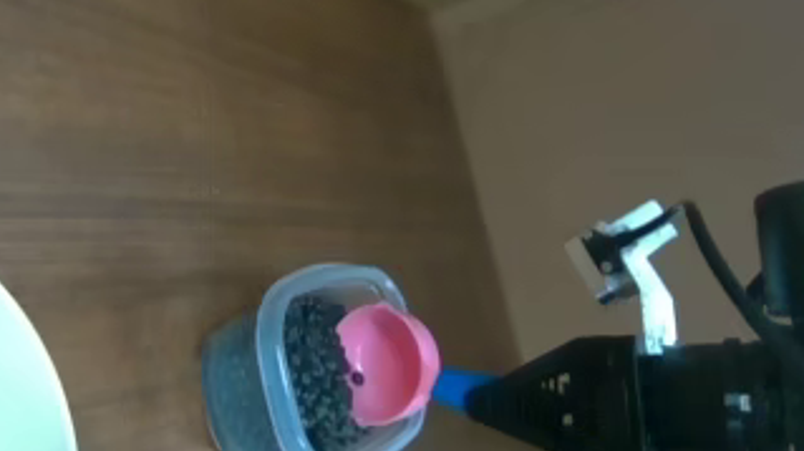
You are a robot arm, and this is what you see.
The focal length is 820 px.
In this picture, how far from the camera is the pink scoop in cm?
About 49.4 centimeters from the camera.
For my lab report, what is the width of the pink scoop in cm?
Around 5.1 centimeters across.
